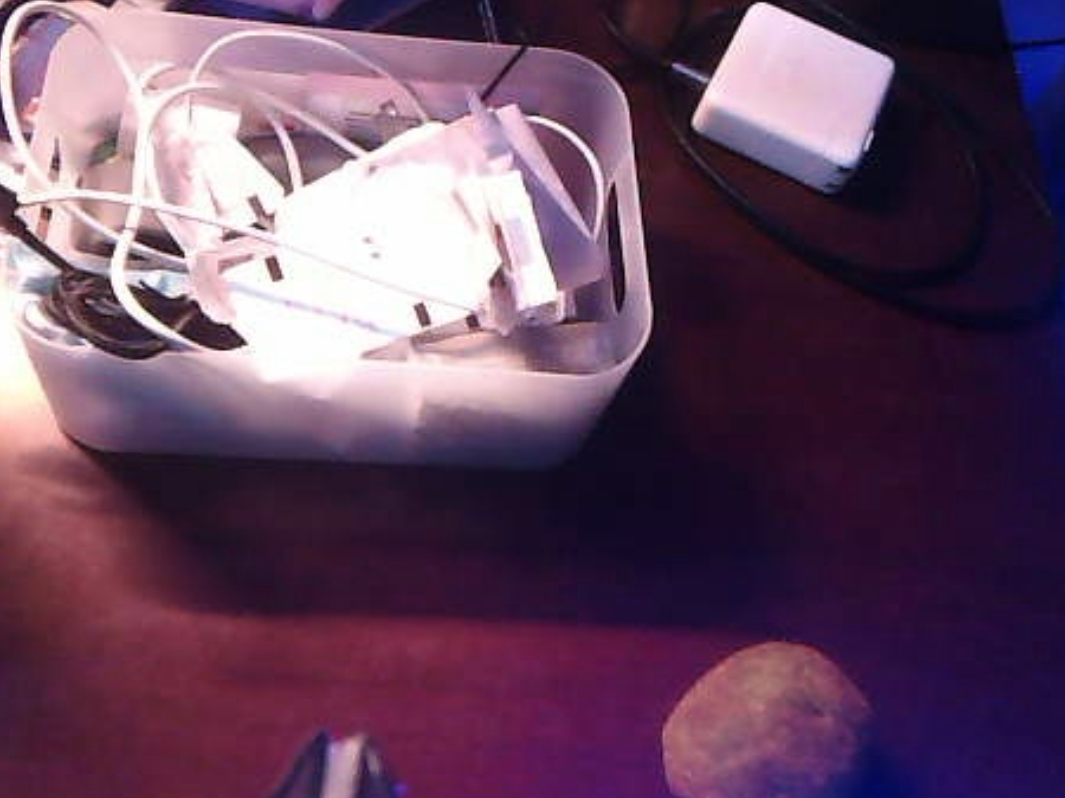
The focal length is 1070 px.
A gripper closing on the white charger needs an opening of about 8.0 centimetres.
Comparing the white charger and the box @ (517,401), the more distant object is the white charger.
